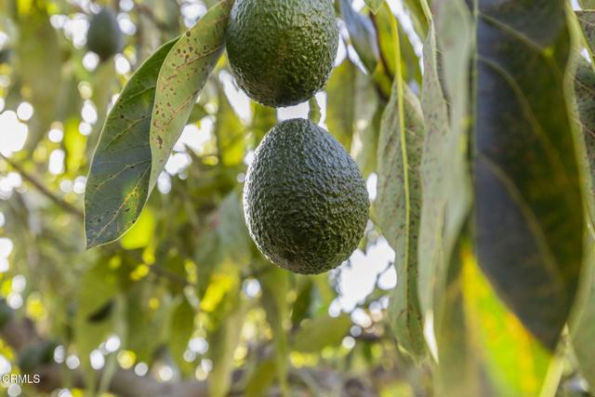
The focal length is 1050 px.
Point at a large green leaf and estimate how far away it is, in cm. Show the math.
Location: (442, 152)
Endpoints: (431, 310), (456, 1)
Size in pixels = sqrt((456 - 431)^2 + (310 - 1)^2) = 310 px
Actual size ≈ 13.9 cm
Depth = focal length * actual size / size in pixels = 1050 * 13.9 / 310 = 47.1 cm
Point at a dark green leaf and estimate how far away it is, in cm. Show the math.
Location: (402, 213)
Endpoints: (396, 82), (413, 355)
Size in pixels = sqrt((413 - 396)^2 + (355 - 82)^2) = 274 px
Actual size ≈ 17.0 cm
Depth = focal length * actual size / size in pixels = 1050 * 17.0 / 274 = 65.1 cm
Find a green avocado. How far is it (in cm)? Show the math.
Location: (305, 199)
Endpoints: (290, 121), (318, 271)
Size in pixels = sqrt((318 - 290)^2 + (271 - 121)^2) = 153 px
Actual size ≈ 9.5 cm
Depth = focal length * actual size / size in pixels = 1050 * 9.5 / 153 = 65.2 cm
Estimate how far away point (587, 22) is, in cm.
65.8
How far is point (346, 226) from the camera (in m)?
0.659
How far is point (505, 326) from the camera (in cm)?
44.8
